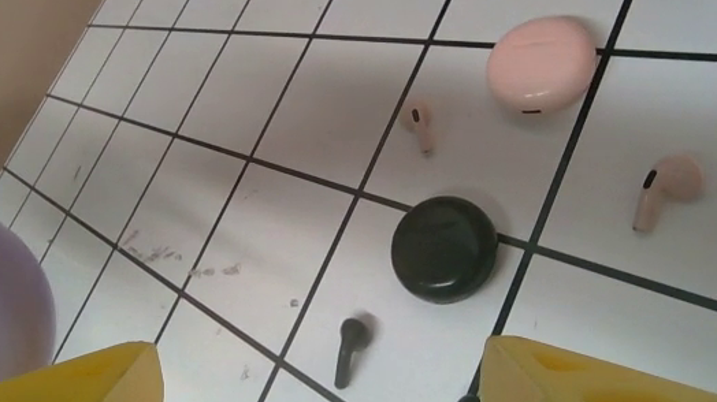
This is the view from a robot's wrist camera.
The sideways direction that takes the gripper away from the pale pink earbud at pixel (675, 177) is left.
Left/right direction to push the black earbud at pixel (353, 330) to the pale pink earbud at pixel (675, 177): right.
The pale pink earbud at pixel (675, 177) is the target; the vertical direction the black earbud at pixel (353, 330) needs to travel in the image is up.
